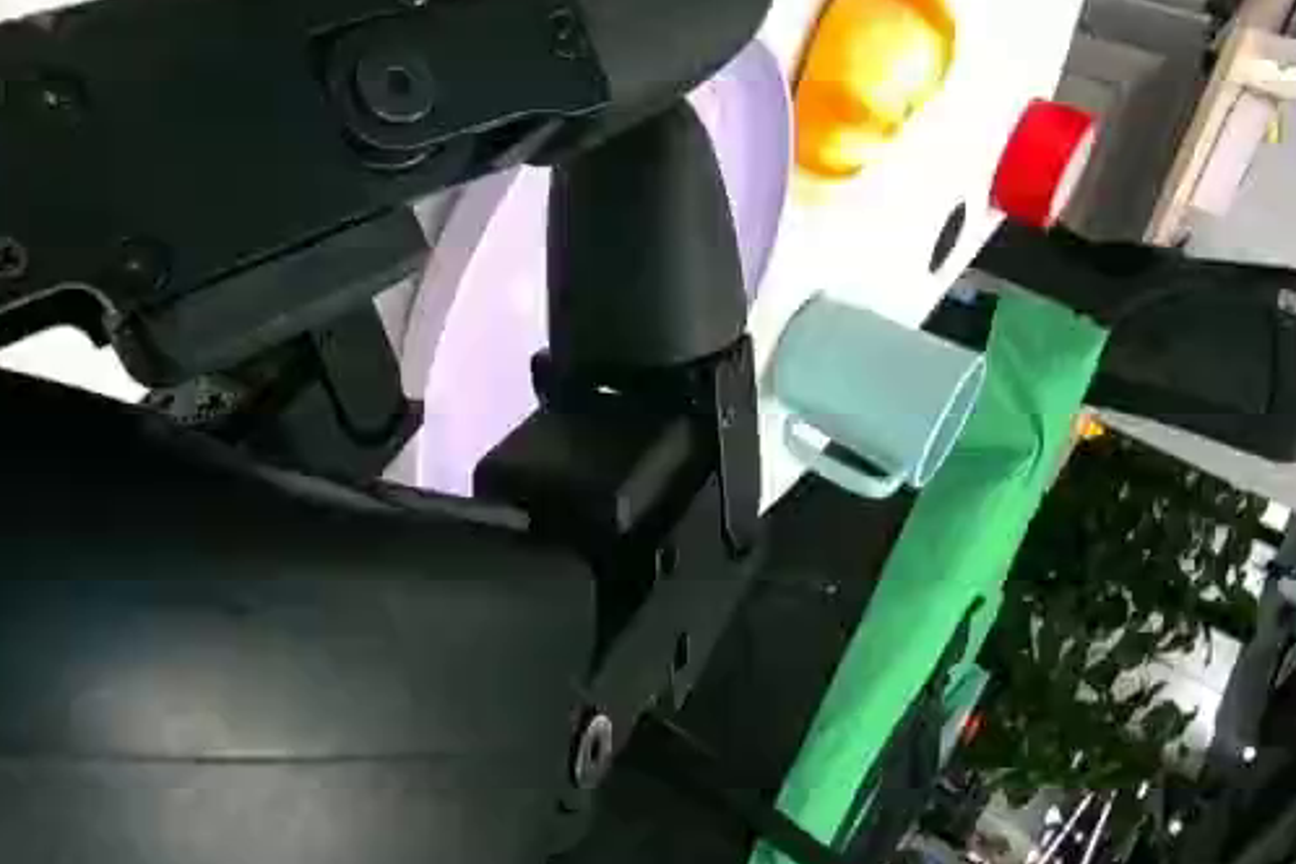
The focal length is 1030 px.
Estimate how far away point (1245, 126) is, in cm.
185.8
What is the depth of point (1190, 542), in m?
3.865
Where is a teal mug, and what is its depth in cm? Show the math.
Position in the image: (875, 394)
Opposite edges: (770, 365), (957, 439)
Span in the image = sqrt((957 - 770)^2 + (439 - 365)^2) = 201 px
Physical span: about 11.1 cm
Depth = focal length * physical span / span in the image = 1030 * 11.1 / 201 = 56.9 cm
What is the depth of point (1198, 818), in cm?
439.9
